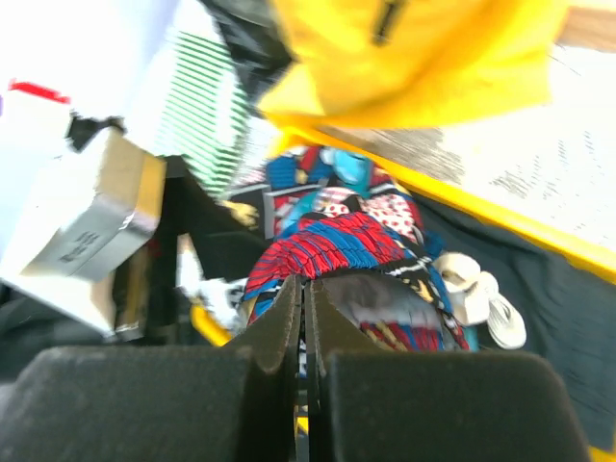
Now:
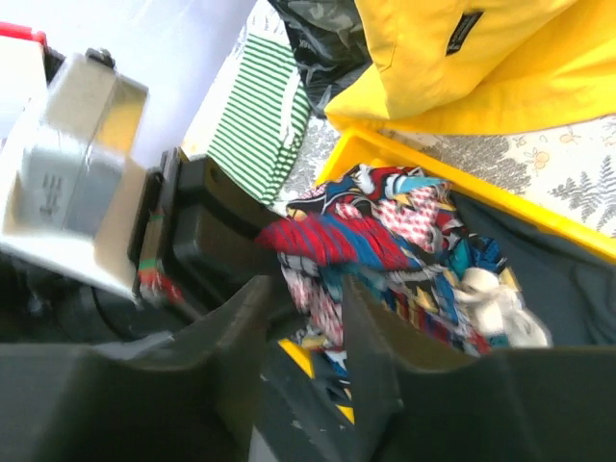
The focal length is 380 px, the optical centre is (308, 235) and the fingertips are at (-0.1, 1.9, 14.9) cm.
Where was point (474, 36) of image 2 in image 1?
[404, 27]
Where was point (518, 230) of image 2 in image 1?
[458, 222]
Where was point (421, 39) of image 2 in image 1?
[344, 31]
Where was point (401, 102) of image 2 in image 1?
[334, 97]
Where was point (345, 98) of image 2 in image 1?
[278, 95]
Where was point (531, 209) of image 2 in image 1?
[470, 200]
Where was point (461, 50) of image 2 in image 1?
[393, 42]
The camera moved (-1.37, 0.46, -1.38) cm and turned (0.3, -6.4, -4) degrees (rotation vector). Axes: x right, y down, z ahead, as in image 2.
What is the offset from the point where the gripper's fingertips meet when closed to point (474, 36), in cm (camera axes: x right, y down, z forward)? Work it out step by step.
In image 1: (404, 27)
Lens distortion: small
Corrected for the turn = (404, 27) rotated by (-0.3, 6.4, 4) degrees = (465, 31)
Disparity in x = 465 - 474 = -9 px, too small to triangulate
Depth by eye ~ 24.2 cm
Right of the camera ~ 10.7 cm
Down from the camera ~ -12.9 cm
Offset = (right, down, depth) - fingertips = (10.7, -12.9, 24.2) - (-0.1, 1.9, 14.9) = (10.8, -14.8, 9.3) cm
If I closed now, would that point be between the fingertips? no
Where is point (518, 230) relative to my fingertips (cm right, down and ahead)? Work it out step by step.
In image 1: (458, 222)
Lens distortion: small
Corrected for the turn = (458, 222) rotated by (-0.3, 6.4, 4) degrees = (510, 236)
Disparity in x = 510 - 518 = -8 px, too small to triangulate
Depth by eye ~ 30.7 cm
Right of the camera ~ 17.2 cm
Down from the camera ~ -0.4 cm
Offset = (right, down, depth) - fingertips = (17.2, -0.4, 30.7) - (-0.1, 1.9, 14.9) = (17.3, -2.3, 15.8) cm
If I closed now, would that point be between the fingertips? no
